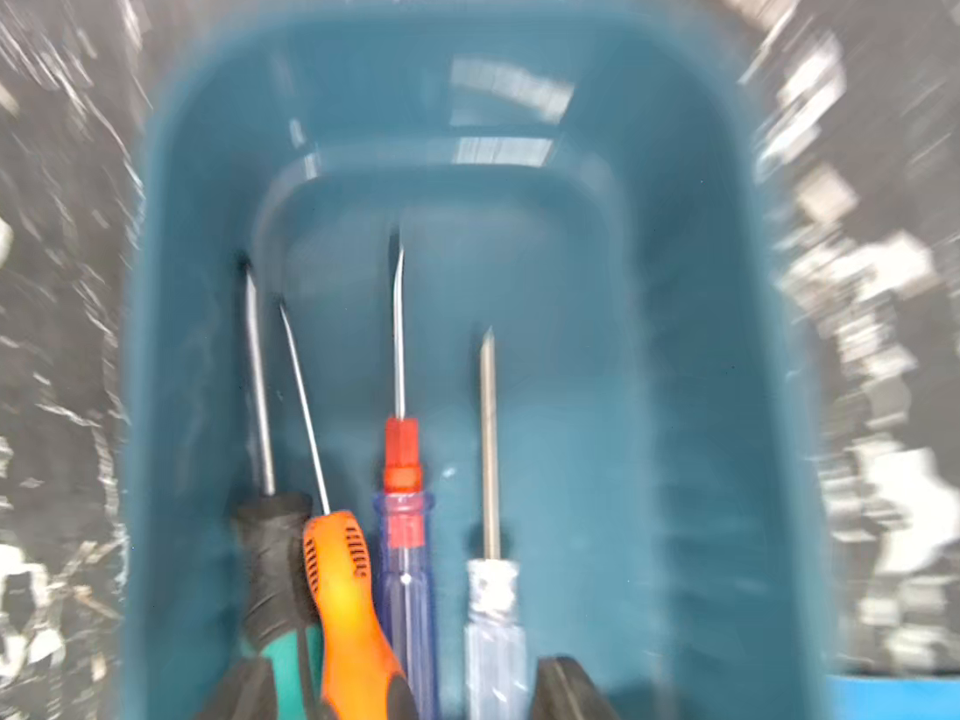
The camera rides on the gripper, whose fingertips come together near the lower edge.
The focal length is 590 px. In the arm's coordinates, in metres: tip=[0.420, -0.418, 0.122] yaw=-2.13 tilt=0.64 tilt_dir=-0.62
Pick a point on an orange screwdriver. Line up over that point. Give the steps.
Orange screwdriver: pixel (359, 663)
Spot straight below the gripper: (395, 582)
Error right in the image ~ -0.010 m
Error up in the image ~ -0.017 m
Image right, in the arm's axes = (cos(yaw), sin(yaw)) = (cos(-2.13), sin(-2.13)) = (-0.531, -0.848)
Image up, in the arm's axes = (-sin(yaw), cos(yaw)) = (0.848, -0.531)
Move = error right * image right + error up * image up = -0.010 * (-0.531, -0.848) + (-0.017) * (0.848, -0.531) = (-0.009, 0.018) m
Target = tip + move = (0.420, -0.418) + (-0.009, 0.018) = (0.411, -0.400) m
Length of the move = sqrt((-0.009)**2 + 0.018**2) = 0.02012 m
Lined up already (within 0.02 m)? 0.02012 >= 0.02, so no
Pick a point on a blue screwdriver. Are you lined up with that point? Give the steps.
Blue screwdriver: pixel (407, 599)
Spot straight below the gripper: (395, 582)
Error right in the image ~ 0.004 m
Error up in the image ~ -0.005 m
Image right, in the arm's axes = (cos(yaw), sin(yaw)) = (cos(-2.13), sin(-2.13)) = (-0.531, -0.848)
Image up, in the arm's axes = (-sin(yaw), cos(yaw)) = (0.848, -0.531)
Move = error right * image right + error up * image up = 0.004 * (-0.531, -0.848) + (-0.005) * (0.848, -0.531) = (-0.006, -0.001) m
Target = tip + move = (0.420, -0.418) + (-0.006, -0.001) = (0.414, -0.419) m
Length of the move = sqrt((-0.006)**2 + (-0.001)**2) = 0.006 m
Lined up (within 0.02 m)? 0.006 < 0.02, so yes
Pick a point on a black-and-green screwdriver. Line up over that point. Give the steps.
Black-and-green screwdriver: pixel (270, 571)
Spot straight below the gripper: (395, 582)
Error right in the image ~ -0.037 m
Error up in the image ~ 0.005 m
Image right, in the arm's axes = (cos(yaw), sin(yaw)) = (cos(-2.13), sin(-2.13)) = (-0.531, -0.848)
Image up, in the arm's axes = (-sin(yaw), cos(yaw)) = (0.848, -0.531)
Move = error right * image right + error up * image up = -0.037 * (-0.531, -0.848) + 0.005 * (0.848, -0.531) = (0.024, 0.029) m
Target = tip + move = (0.420, -0.418) + (0.024, 0.029) = (0.444, -0.389) m
Length of the move = sqrt(0.024**2 + 0.029**2) = 0.038 m
Lined up already (within 0.02 m)? 0.038 >= 0.02, so no
